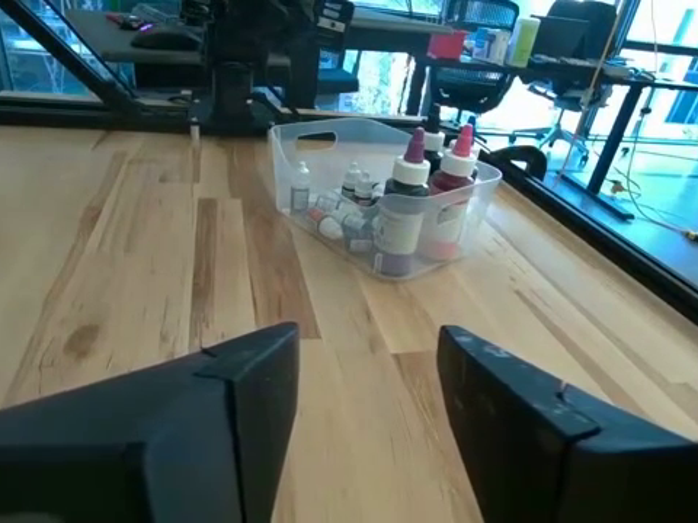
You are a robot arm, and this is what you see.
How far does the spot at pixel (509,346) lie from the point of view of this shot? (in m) 0.340 meters
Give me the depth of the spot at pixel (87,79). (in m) 0.594 meters
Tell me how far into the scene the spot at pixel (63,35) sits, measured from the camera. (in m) 0.619 meters
